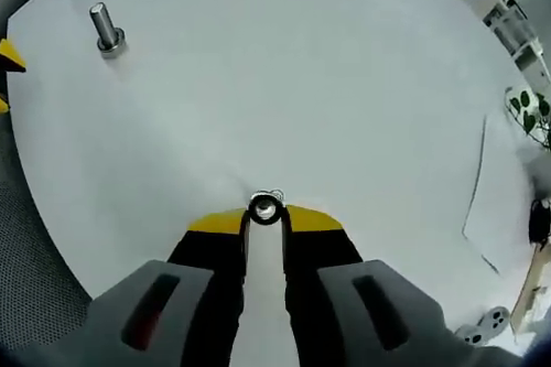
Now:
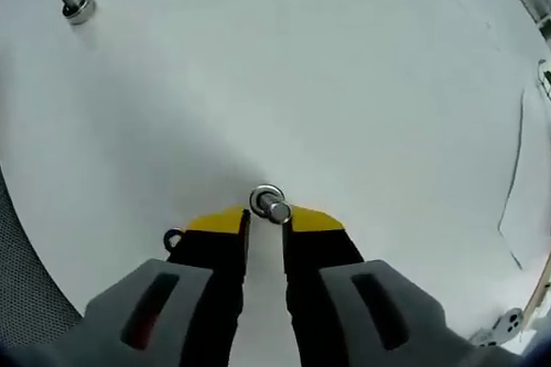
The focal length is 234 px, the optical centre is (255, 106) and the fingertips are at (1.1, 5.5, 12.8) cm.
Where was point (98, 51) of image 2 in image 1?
[128, 83]
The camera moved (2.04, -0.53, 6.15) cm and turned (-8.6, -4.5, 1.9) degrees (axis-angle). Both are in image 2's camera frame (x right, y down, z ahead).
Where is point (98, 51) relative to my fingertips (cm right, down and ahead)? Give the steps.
In image 1: (128, 83)
Lens distortion: too large to triangulate
Estimated depth: about 16.4 cm
Right of the camera: about -13.5 cm
Down from the camera: about -4.7 cm
From the fingertips = (right, down, depth) - fingertips = (-13.5, -4.7, 16.4) - (1.1, 5.5, 12.8) = (-14.6, -10.2, 3.6) cm
Would closing now pinch that exact spot? no
